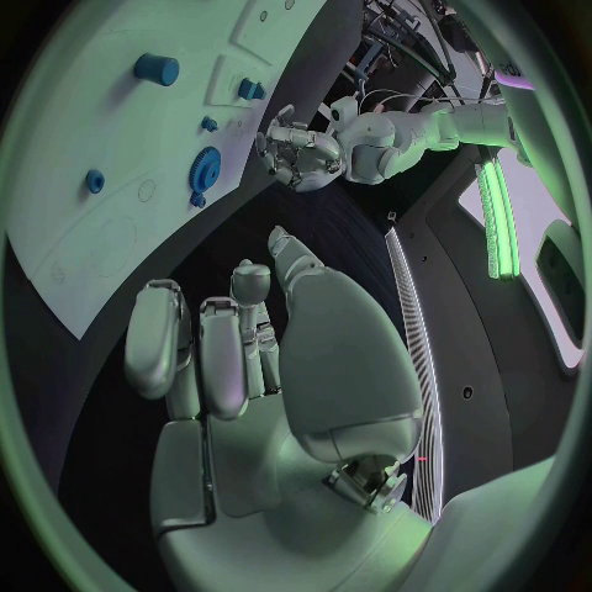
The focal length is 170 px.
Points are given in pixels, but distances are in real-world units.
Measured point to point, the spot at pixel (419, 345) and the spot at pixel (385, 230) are 2.3 m apart.
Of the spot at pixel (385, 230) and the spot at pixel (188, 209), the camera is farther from the spot at pixel (385, 230).
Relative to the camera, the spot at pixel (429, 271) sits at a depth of 1.9 m.
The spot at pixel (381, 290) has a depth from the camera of 1.7 m.
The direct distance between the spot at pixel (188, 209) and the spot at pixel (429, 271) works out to 2.7 m.
